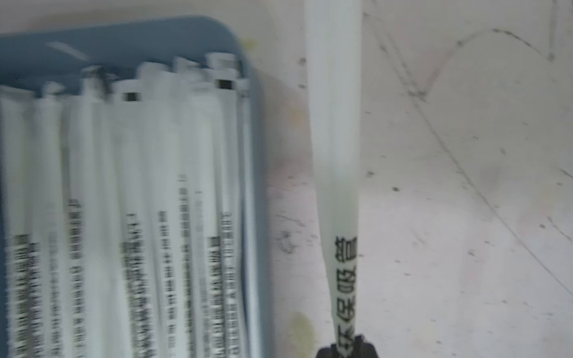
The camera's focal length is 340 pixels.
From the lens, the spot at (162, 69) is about 21 cm away.
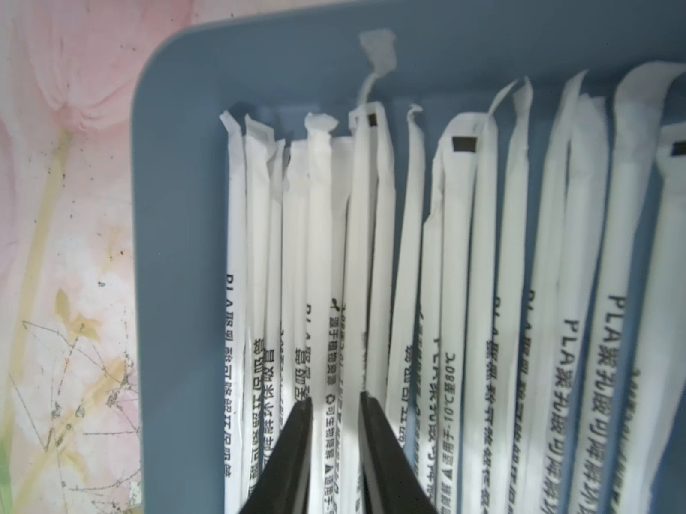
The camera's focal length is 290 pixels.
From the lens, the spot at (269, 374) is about 13 cm away.
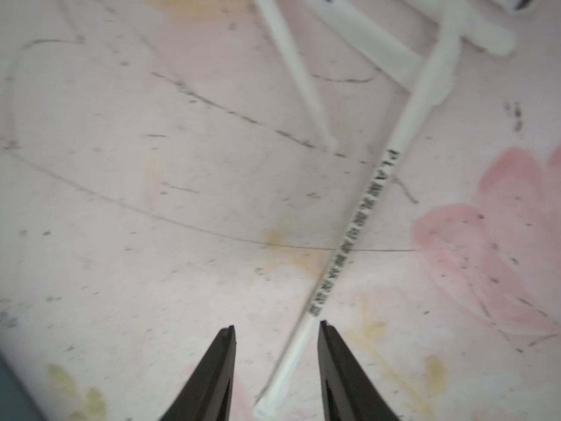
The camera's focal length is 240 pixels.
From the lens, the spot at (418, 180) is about 13 cm away.
